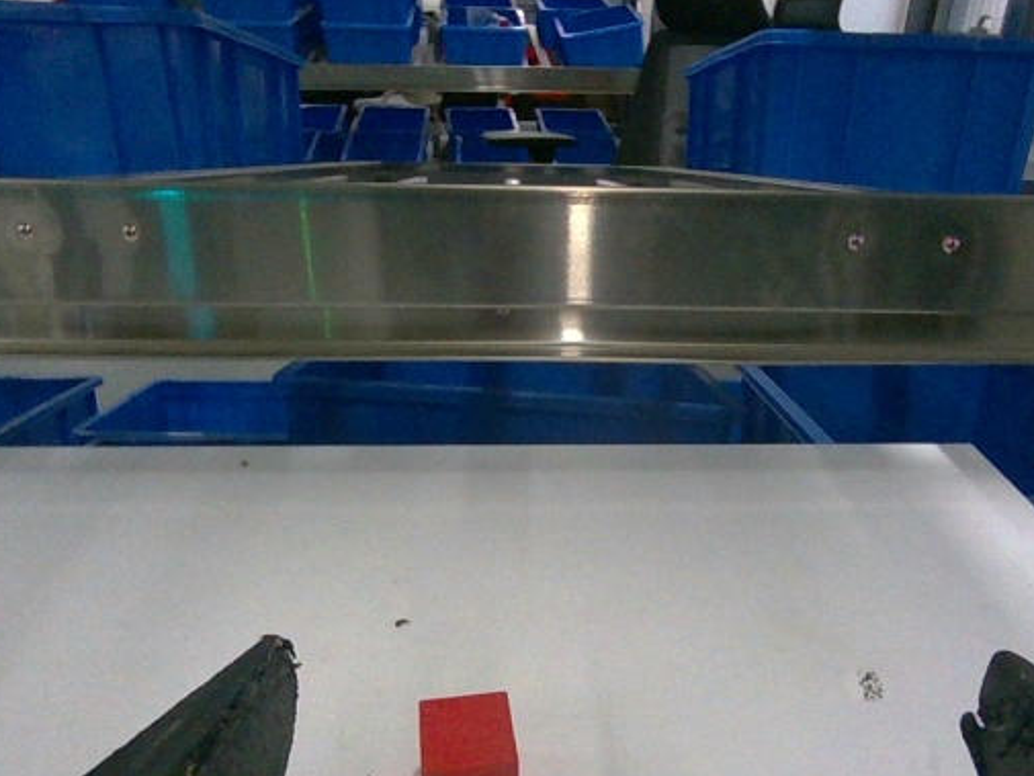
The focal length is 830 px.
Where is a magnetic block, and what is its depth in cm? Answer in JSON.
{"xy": [469, 758], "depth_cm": 29.2}
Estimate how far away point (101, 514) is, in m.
0.482
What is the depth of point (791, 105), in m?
0.876
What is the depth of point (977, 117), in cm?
90.5
